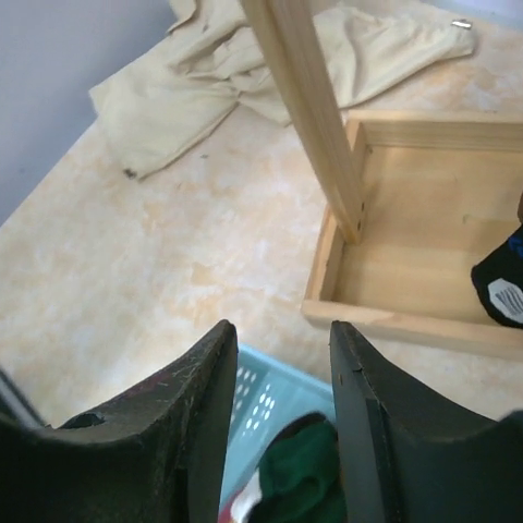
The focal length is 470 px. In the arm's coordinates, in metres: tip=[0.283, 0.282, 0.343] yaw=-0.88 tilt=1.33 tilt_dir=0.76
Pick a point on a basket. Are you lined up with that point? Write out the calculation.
Basket: pixel (279, 392)
Going straight down, the gripper lands at: (381, 436)
Gap right in the picture ≈ -0.097 m
Gap up in the picture ≈ 0.044 m
Picture right, in the arm's axes = (cos(yaw), sin(yaw)) = (cos(-0.88), sin(-0.88)) = (0.637, -0.771)
Picture up, in the arm's axes = (-sin(yaw), cos(yaw)) = (0.771, 0.637)
Move = gap right * picture right + gap up * picture up = -0.097 * (0.637, -0.771) + 0.044 * (0.771, 0.637) = (-0.028, 0.103) m
Target = tip + move = (0.283, 0.282) + (-0.028, 0.103) = (0.255, 0.385) m
Length of the move = sqrt((-0.028)^2 + 0.103^2) = 0.107 m
Lined up (within 0.02 m)? 0.107 >= 0.02, so no
